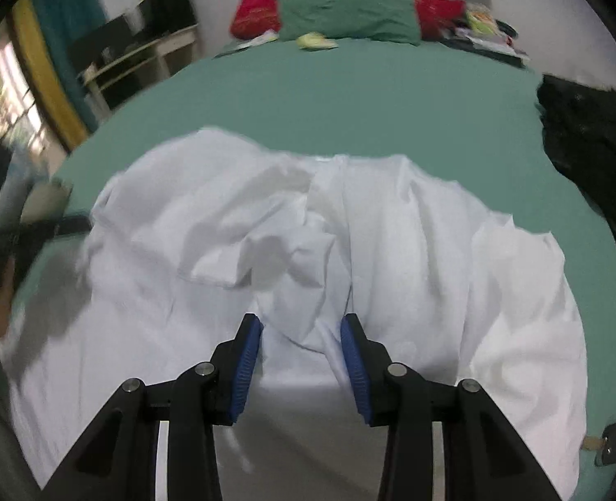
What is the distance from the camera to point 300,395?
11.3 cm

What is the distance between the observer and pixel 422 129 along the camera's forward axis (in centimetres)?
22.6

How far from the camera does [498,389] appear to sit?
9.0cm

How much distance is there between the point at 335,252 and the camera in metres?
0.140

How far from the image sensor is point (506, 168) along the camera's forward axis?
175mm

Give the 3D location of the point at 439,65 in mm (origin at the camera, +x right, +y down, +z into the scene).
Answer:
(274, -385, 367)

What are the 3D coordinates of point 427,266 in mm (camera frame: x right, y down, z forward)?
(64, 8, 125)

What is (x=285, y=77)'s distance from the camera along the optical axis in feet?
1.382

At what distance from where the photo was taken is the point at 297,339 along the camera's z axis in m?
0.123

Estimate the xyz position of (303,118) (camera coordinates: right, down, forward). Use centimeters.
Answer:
(-0.5, -16.2, 28.2)

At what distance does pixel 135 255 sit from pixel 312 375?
0.154 metres

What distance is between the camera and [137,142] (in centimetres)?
42.3

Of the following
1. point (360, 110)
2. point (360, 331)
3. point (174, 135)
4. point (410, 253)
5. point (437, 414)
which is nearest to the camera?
point (437, 414)

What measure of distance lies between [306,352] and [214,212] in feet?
0.344

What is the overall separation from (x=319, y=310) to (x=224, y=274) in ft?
0.205

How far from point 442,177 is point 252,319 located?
0.177m

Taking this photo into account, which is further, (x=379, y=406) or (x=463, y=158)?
(x=463, y=158)

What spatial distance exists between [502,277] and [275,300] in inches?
5.38

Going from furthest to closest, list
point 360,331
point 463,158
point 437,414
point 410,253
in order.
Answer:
point 463,158 → point 410,253 → point 360,331 → point 437,414

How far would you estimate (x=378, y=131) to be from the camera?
0.771 feet

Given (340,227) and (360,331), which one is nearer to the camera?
(360,331)

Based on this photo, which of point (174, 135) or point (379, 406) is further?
point (174, 135)

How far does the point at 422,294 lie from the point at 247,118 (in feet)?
1.079
